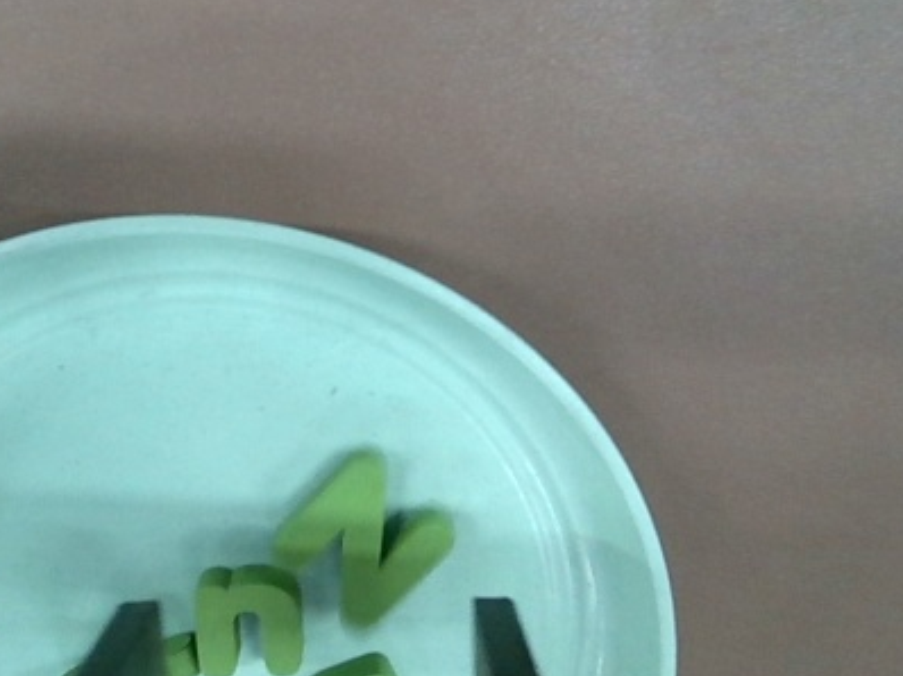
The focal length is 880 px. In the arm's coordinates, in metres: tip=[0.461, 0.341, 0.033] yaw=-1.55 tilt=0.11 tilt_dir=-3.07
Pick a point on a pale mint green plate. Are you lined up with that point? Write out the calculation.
Pale mint green plate: at (85, 416)
Going straight down, the gripper lands at: (323, 554)
Gap right in the picture ~ -0.051 m
Gap up in the picture ~ 0.032 m
Picture right, in the arm's axes = (cos(yaw), sin(yaw)) = (cos(-1.55), sin(-1.55)) = (0.021, -1.000)
Picture up, in the arm's axes = (-sin(yaw), cos(yaw)) = (1.000, 0.021)
Move = gap right * picture right + gap up * picture up = -0.051 * (0.021, -1.000) + 0.032 * (1.000, 0.021) = (0.031, 0.052) m
Goal = tip + move = (0.461, 0.341) + (0.031, 0.052) = (0.492, 0.393) m
Distance to move = sqrt(0.031**2 + 0.052**2) = 0.061 m
Lined up (within 0.02 m)? 0.061 >= 0.02, so no
